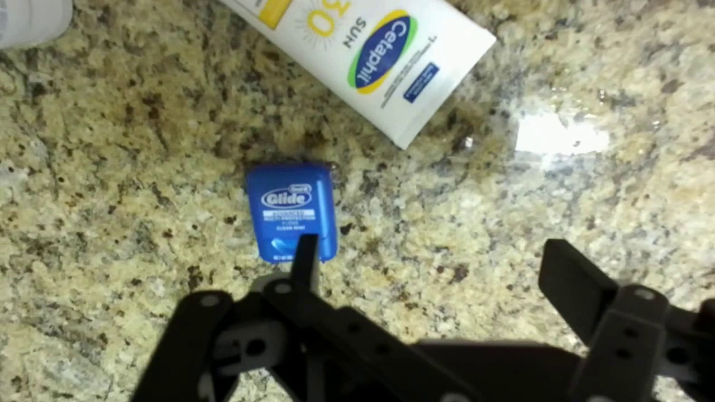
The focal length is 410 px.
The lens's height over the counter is 7.5 in.
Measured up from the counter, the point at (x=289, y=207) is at 0.7 in.
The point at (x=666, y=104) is 0.0 in above the counter.
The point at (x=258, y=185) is 0.6 in above the counter.
